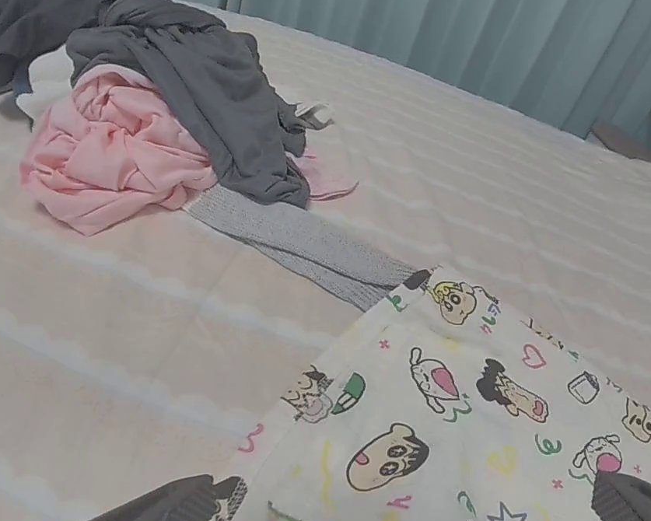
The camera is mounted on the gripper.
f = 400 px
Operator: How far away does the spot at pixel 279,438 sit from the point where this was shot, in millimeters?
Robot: around 213 mm
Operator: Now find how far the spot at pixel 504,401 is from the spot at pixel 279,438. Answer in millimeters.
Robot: around 157 mm
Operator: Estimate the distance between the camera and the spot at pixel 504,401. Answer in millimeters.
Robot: around 255 mm
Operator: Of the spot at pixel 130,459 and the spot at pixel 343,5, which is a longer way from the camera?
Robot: the spot at pixel 343,5
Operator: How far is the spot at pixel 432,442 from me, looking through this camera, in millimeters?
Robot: around 220 mm
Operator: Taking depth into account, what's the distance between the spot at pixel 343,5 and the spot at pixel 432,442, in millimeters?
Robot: around 1352 mm
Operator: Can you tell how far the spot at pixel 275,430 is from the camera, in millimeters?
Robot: around 217 mm
